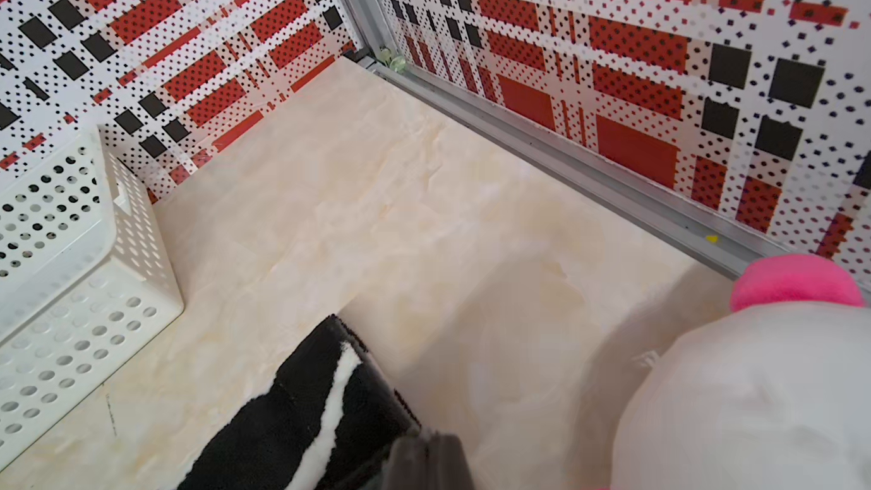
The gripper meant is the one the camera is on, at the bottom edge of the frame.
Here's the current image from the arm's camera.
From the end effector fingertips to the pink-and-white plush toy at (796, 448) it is 102 mm.
